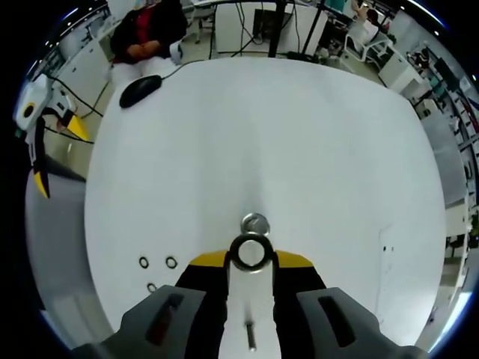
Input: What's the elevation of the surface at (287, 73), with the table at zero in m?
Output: roughly 0.000 m
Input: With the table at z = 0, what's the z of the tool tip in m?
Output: roughly 0.076 m
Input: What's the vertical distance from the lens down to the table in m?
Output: roughly 0.213 m
